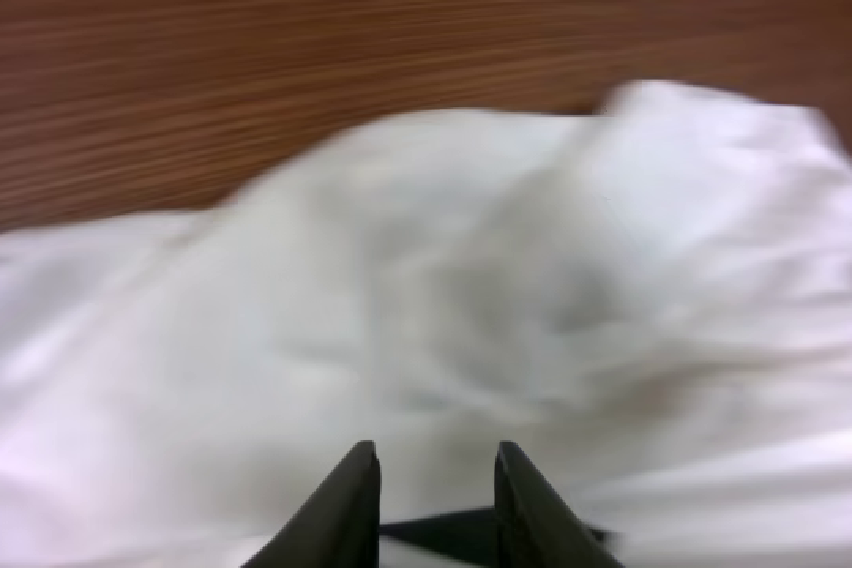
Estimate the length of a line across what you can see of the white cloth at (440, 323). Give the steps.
True size ≈ 12.3 cm
Edge pixels: (440, 112), (440, 510)
Size in the image = 510 - 112 = 398 px
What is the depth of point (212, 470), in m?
0.13
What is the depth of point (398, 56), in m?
0.17
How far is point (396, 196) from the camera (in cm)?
15.8
